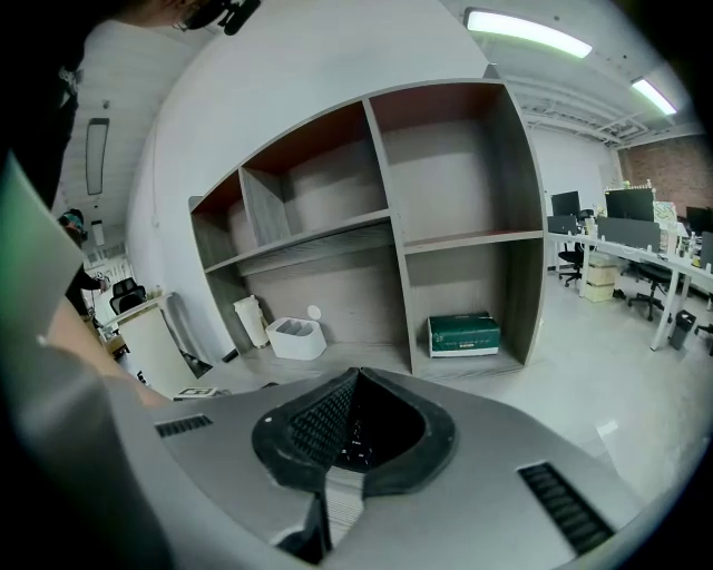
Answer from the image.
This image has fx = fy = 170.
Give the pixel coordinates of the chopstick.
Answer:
Can't see any chopstick
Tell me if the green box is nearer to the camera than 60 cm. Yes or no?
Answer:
Yes
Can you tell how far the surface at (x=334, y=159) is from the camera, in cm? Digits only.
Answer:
34.8
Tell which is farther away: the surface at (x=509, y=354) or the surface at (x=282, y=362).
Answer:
surface at (x=282, y=362)
